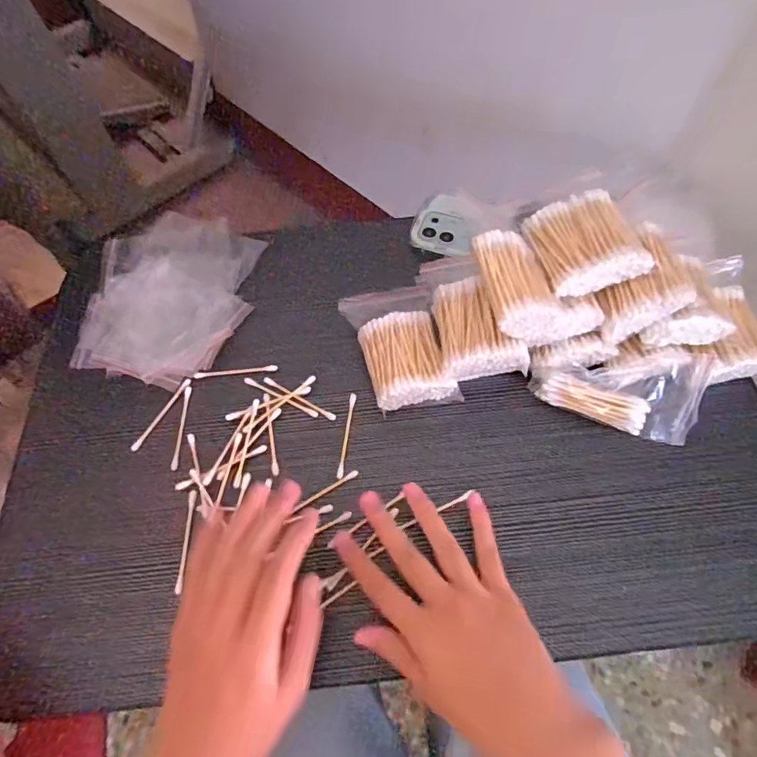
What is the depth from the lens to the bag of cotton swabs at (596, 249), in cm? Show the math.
Opposite edges: (560, 201), (607, 287)
Real size across the line of sight: about 7.1 cm
Apparent size = sqrt((607 - 560)^2 + (287 - 201)^2) = 98 px
Focal length: about 480 px
Depth = focal length * real size / apparent size = 480 * 7.1 / 98 = 34.8 cm
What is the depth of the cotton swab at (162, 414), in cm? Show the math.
Opposite edges: (190, 380), (130, 450)
Real size across the line of sight: about 7.5 cm
Apparent size = sqrt((190 - 130)^2 + (450 - 380)^2) = 92 px
Depth = focal length * real size / apparent size = 480 * 7.5 / 92 = 39.1 cm
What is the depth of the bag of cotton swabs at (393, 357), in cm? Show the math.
Opposite edges: (379, 292), (417, 406)
Real size across the line of sight: about 9.8 cm
Apparent size = sqrt((417 - 379)^2 + (406 - 292)^2) = 120 px
Depth = focal length * real size / apparent size = 480 * 9.8 / 120 = 39.2 cm
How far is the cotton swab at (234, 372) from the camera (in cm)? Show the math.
Opposite edges: (192, 375), (278, 368)
Real size across the line of sight: about 7.3 cm
Apparent size = sqrt((278 - 192)^2 + (375 - 368)^2) = 86 px
Depth = focal length * real size / apparent size = 480 * 7.3 / 86 = 40.7 cm
